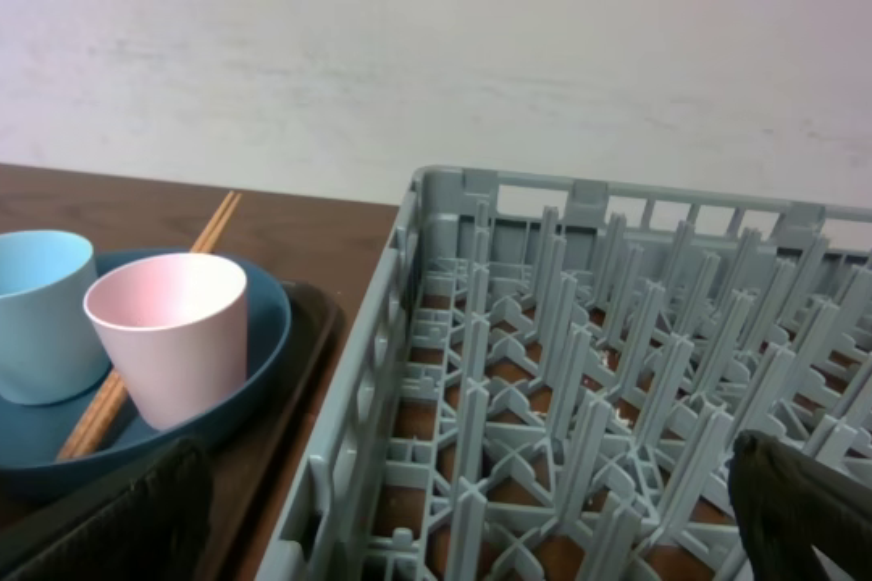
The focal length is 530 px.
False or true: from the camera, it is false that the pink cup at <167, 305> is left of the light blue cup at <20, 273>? true
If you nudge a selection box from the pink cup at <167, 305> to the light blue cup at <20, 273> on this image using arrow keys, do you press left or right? left
